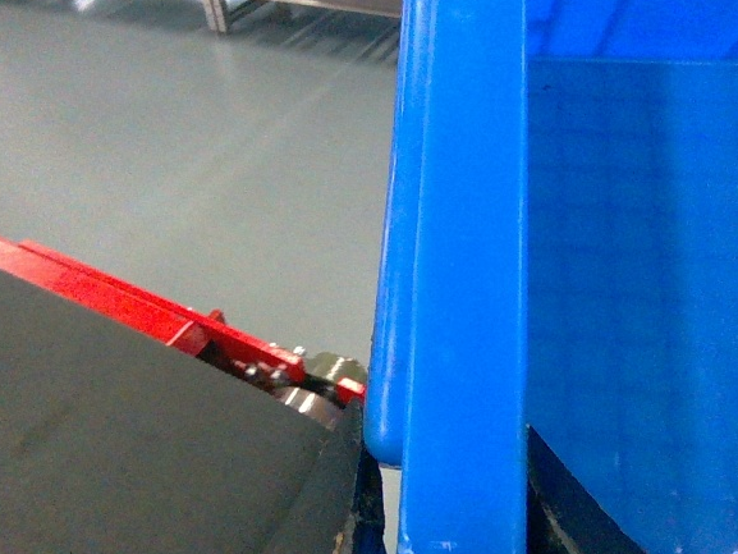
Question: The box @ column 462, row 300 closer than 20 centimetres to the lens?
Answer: yes

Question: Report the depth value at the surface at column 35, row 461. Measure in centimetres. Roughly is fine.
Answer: approx. 37 centimetres

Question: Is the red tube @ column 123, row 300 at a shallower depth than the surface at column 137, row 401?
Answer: no

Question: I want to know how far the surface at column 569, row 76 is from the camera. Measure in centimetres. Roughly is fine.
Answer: approx. 27 centimetres

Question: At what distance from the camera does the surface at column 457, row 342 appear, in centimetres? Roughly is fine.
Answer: approx. 7 centimetres

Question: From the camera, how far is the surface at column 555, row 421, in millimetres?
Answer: approx. 216 millimetres

